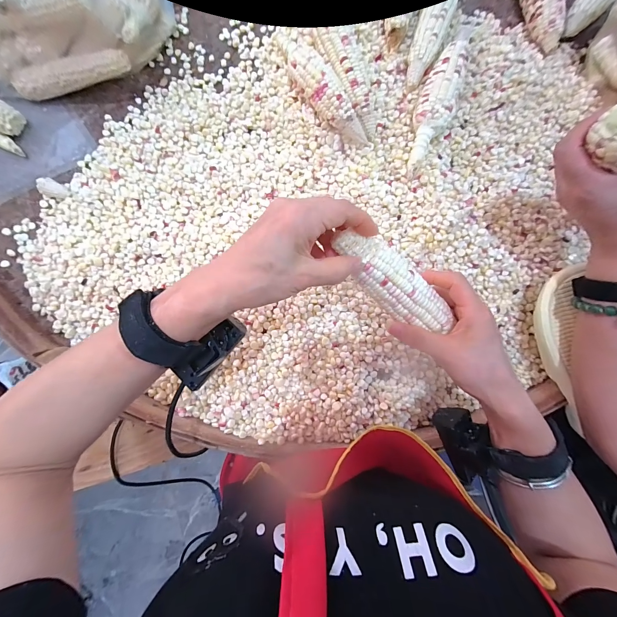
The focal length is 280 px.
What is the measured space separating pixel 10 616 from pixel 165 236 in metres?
0.364

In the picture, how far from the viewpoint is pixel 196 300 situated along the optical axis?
181mm

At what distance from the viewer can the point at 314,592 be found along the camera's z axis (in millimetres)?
146

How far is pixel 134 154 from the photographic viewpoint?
0.405 meters

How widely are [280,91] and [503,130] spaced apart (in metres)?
0.329

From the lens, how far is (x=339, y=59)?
363 mm

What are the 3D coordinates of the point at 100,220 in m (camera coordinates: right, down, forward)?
(-0.293, -0.124, 0.389)

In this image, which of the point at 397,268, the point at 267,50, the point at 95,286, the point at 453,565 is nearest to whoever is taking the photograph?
the point at 453,565

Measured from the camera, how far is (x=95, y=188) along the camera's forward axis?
39.1cm

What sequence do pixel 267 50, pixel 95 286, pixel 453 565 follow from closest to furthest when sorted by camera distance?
pixel 453 565 < pixel 95 286 < pixel 267 50

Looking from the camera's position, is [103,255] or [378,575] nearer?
[378,575]

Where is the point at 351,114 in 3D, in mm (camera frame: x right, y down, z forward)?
(57, -255, 363)

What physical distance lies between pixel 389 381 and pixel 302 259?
268 millimetres

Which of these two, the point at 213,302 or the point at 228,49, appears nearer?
the point at 213,302

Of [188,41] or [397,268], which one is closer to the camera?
[397,268]

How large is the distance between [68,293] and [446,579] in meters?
0.485

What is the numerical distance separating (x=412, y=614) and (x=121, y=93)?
0.674 metres

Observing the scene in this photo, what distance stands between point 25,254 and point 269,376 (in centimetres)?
38.6

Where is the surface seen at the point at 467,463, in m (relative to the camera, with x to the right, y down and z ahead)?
(0.158, 0.154, 0.275)

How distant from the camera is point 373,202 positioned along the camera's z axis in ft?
1.255

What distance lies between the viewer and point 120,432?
1.344 ft

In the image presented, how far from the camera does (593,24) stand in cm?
43.2

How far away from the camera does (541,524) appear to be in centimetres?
24.6
